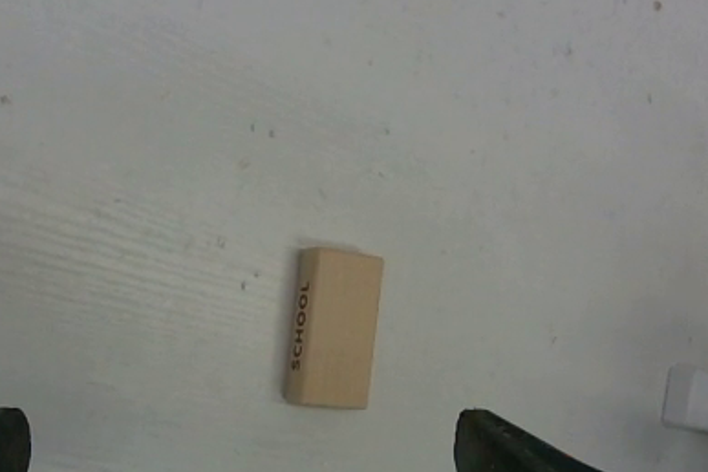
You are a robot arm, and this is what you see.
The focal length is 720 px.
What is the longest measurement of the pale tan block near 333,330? about 2.3 in
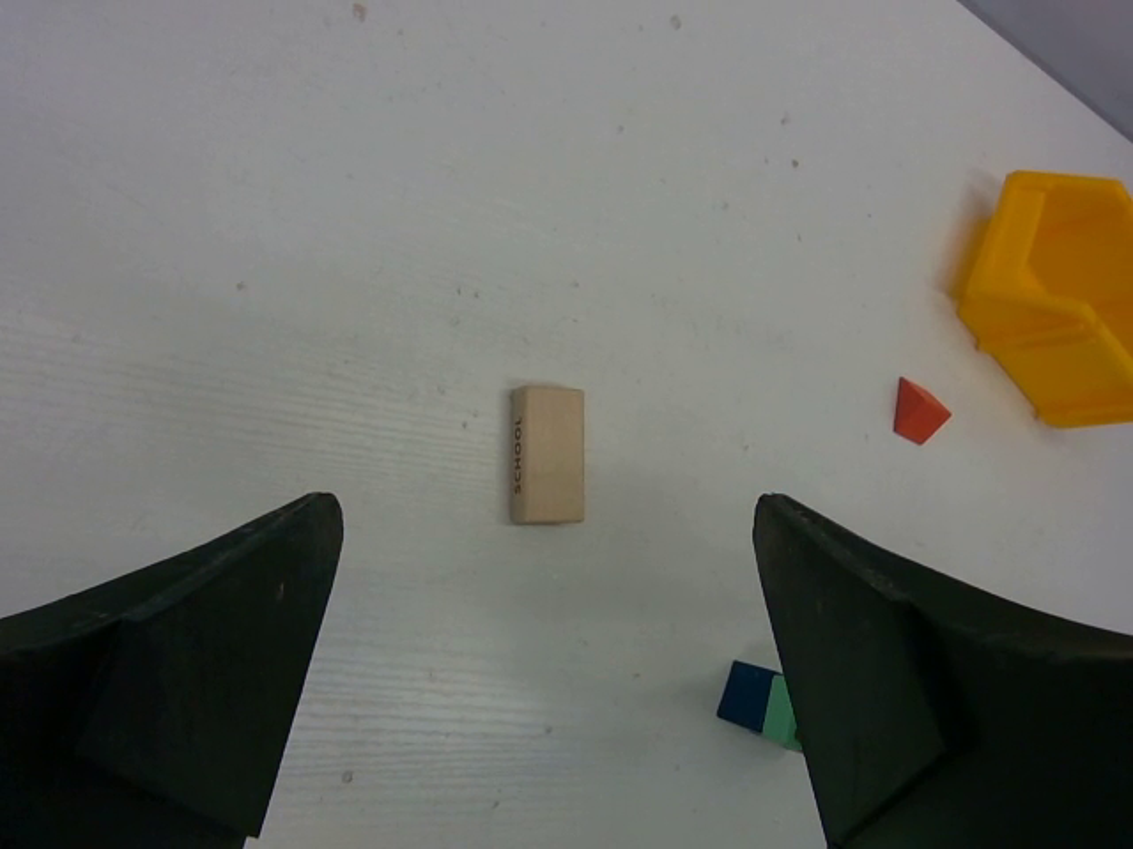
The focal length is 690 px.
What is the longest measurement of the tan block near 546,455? about 2.4 in
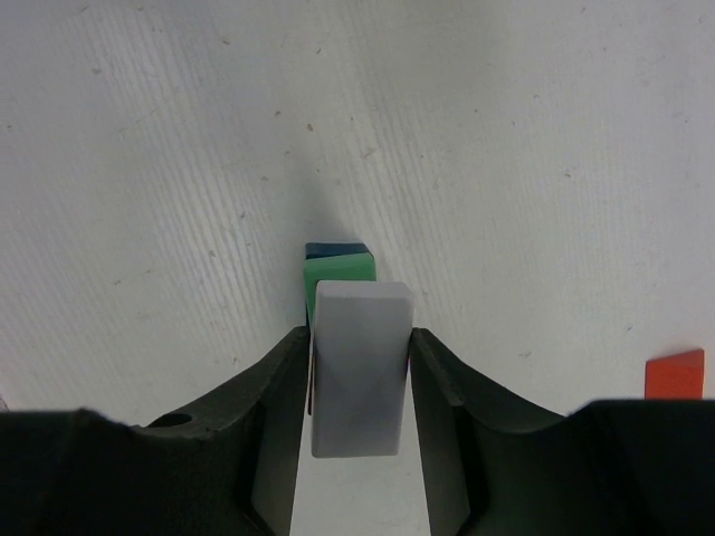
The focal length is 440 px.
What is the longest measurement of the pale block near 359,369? about 2.3 in
